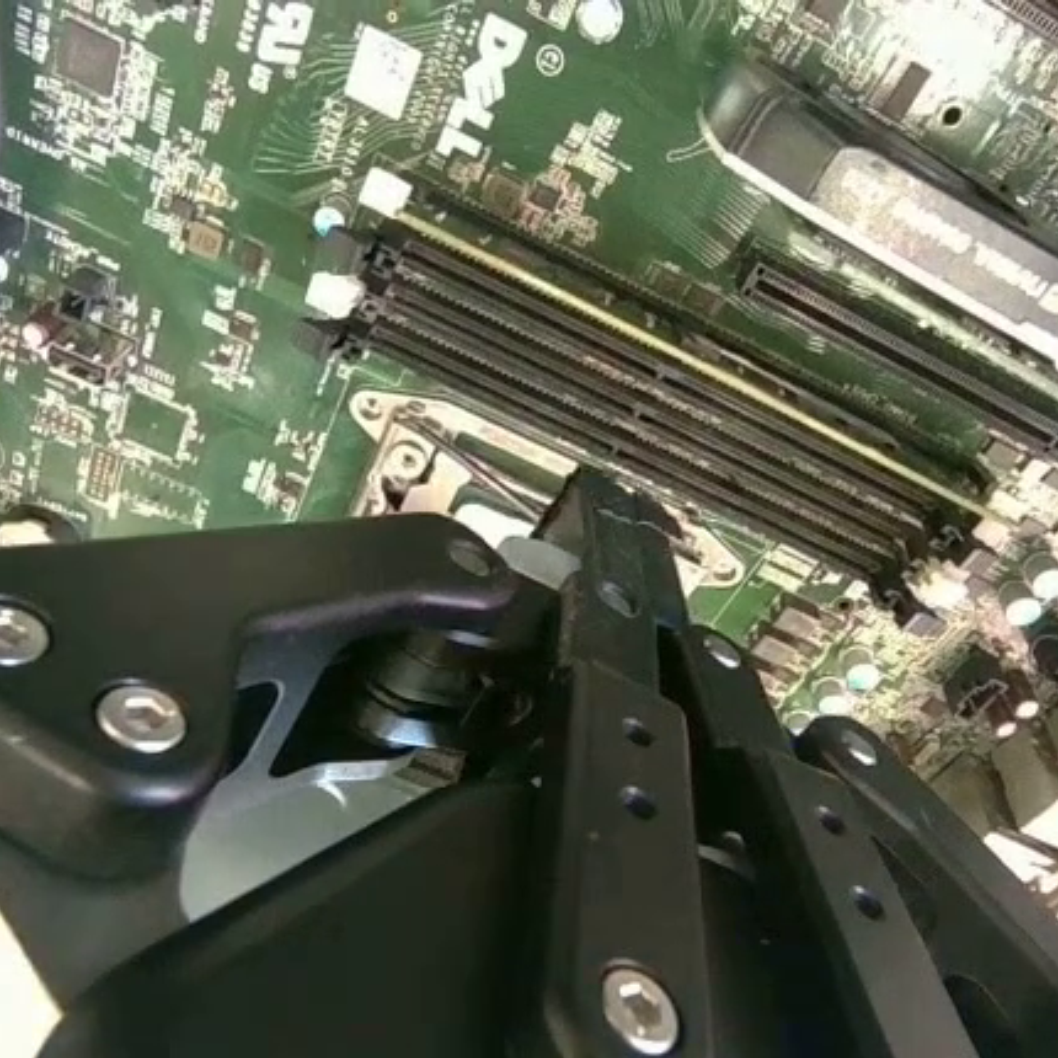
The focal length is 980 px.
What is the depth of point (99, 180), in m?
0.199
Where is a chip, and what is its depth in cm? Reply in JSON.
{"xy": [87, 60], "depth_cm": 18.6}
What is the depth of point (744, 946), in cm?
8.2
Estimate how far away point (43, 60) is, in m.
0.186
